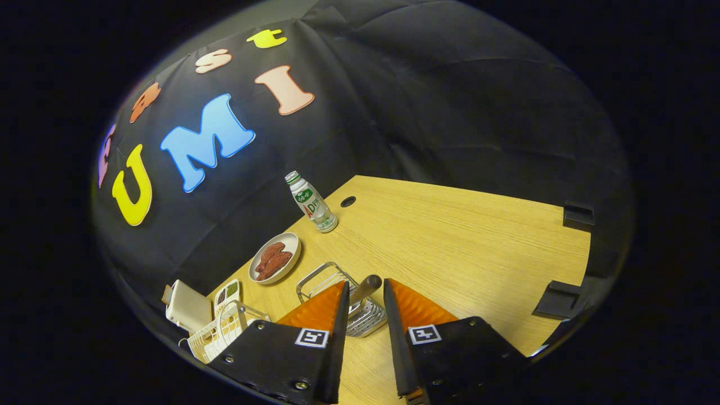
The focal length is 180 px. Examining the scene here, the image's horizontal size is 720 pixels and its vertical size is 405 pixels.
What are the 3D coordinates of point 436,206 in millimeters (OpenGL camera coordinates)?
(158, 10, -385)

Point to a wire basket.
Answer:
(367, 320)

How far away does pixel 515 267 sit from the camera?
0.176 metres

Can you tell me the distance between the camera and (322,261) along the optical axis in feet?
1.324

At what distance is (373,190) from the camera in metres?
0.616

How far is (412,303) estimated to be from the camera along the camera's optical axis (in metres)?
0.101

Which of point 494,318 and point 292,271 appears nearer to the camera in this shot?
point 494,318

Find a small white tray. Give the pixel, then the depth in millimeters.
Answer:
[228, 292], 406 millimeters

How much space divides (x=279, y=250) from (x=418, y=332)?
0.536m

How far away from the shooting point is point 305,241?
52.8cm

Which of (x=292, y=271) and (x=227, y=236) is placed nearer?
(x=292, y=271)

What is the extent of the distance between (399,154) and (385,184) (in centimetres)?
29.7

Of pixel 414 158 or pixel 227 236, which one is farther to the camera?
pixel 414 158

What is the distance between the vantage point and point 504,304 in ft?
0.476

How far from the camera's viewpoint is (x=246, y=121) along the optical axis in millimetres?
515

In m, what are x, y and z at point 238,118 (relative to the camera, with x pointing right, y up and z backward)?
(-0.481, 0.398, -0.494)

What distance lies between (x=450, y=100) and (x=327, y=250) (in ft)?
2.055

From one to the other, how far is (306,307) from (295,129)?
73.7 centimetres

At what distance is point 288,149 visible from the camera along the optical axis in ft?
2.115

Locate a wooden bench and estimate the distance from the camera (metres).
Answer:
(450,242), 0.285 metres
